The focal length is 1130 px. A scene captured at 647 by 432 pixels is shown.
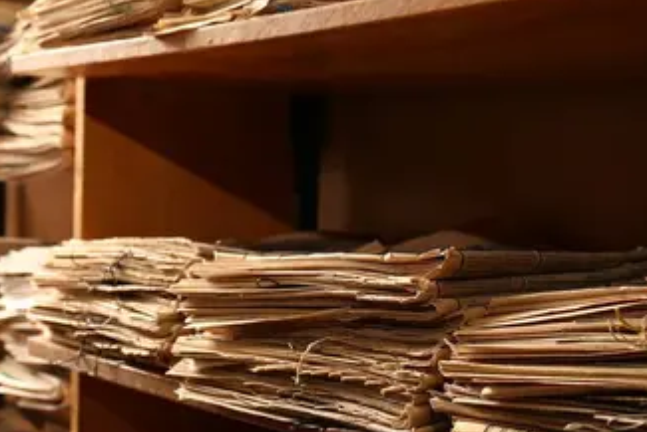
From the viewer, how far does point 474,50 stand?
1349 millimetres

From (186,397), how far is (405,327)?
34 cm

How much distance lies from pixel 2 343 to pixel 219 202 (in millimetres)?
593

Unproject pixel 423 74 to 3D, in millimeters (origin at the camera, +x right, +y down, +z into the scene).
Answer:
(142, -201, 1607)

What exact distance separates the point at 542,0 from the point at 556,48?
0.96 ft

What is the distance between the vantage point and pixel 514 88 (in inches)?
66.9

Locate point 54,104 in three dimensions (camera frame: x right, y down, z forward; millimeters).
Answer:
(-483, -200, 2074)

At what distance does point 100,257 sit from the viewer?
1.63 m

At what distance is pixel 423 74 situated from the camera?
5.27 ft

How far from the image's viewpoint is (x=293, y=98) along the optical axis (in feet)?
6.69

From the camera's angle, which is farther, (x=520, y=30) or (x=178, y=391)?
(x=178, y=391)

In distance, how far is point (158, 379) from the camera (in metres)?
1.49

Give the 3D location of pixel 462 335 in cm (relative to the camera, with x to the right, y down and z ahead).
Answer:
(13, 12, 108)

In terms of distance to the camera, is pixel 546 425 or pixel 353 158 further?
pixel 353 158

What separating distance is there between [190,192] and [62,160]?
1.07ft

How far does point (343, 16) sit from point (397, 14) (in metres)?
0.08

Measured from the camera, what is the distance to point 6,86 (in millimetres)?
2243

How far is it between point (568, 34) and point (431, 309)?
13.0 inches

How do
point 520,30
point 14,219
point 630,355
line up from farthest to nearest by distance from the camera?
point 14,219 > point 520,30 > point 630,355

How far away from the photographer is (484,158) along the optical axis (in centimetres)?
176

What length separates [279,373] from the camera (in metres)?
1.28

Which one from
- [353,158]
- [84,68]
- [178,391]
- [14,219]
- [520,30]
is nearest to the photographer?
[520,30]

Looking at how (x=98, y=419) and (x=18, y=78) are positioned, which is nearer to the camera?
(x=98, y=419)
